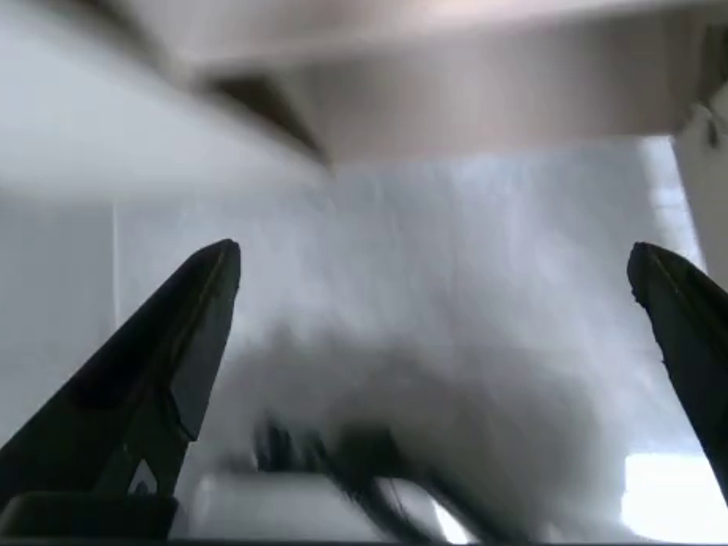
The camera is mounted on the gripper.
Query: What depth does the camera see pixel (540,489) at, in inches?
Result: The range from the camera to pixel (540,489) is 25.7 inches.
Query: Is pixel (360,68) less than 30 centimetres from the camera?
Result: No.
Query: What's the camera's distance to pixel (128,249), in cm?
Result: Looking through the camera, pixel (128,249) is about 85.6 centimetres away.
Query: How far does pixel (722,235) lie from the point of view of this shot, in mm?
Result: The distance between the lens and pixel (722,235) is 422 millimetres.
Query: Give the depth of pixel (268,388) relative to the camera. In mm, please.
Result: Looking through the camera, pixel (268,388) is about 787 millimetres away.
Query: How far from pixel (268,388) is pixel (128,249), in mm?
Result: The distance separating pixel (128,249) and pixel (268,388) is roughly 321 millimetres.
